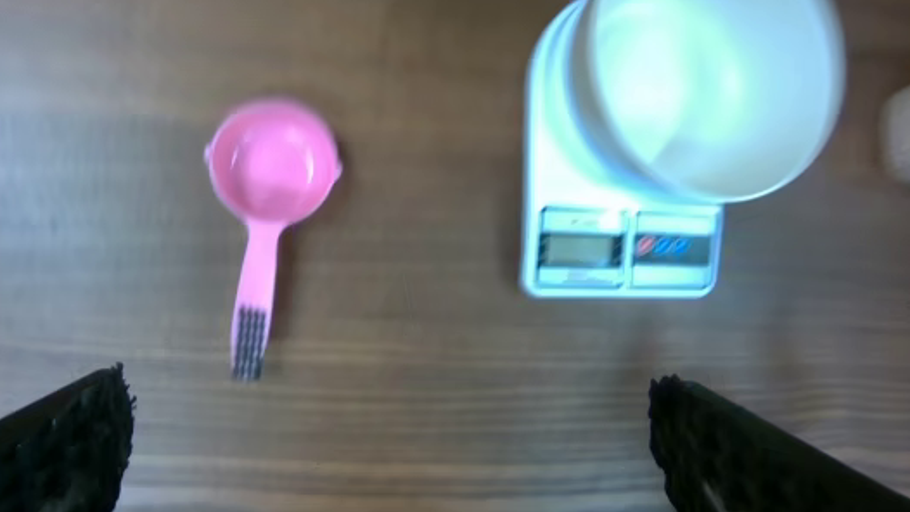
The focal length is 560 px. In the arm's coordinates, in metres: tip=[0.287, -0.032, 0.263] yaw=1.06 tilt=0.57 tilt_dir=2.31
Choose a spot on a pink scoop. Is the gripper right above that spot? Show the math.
Pink scoop: pixel (270, 154)
Spot straight below the gripper: (319, 291)
Gap right in the picture ≈ -0.033 m
Gap up in the picture ≈ 0.087 m
Picture right, in the arm's axes = (cos(yaw), sin(yaw)) = (cos(1.06), sin(1.06)) = (0.489, 0.872)
Picture up, in the arm's axes = (-sin(yaw), cos(yaw)) = (-0.872, 0.489)
Move = gap right × picture right + gap up × picture up = -0.033 × (0.489, 0.872) + 0.087 × (-0.872, 0.489) = (-0.092, 0.014) m
Target = tip + move = (0.287, -0.032) + (-0.092, 0.014) = (0.195, -0.018) m
Length of the move = √((-0.092)² + 0.014²) = 0.093 m
Lined up (within 0.02 m)? 0.093 ≥ 0.02, so no
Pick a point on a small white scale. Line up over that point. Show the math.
Small white scale: pixel (620, 239)
Spot straight below the gripper: (319, 291)
Gap right in the picture ≈ 0.207 m
Gap up in the picture ≈ 0.036 m
Picture right, in the arm's axes = (cos(yaw), sin(yaw)) = (cos(1.06), sin(1.06)) = (0.489, 0.872)
Picture up, in the arm's axes = (-sin(yaw), cos(yaw)) = (-0.872, 0.489)
Move = gap right × picture right + gap up × picture up = 0.207 × (0.489, 0.872) + 0.036 × (-0.872, 0.489) = (0.070, 0.198) m
Target = tip + move = (0.287, -0.032) + (0.070, 0.198) = (0.357, 0.166) m
Length of the move = √(0.070² + 0.198²) = 0.210 m
Lined up before the move (within 0.02 m)? 0.210 ≥ 0.02, so no
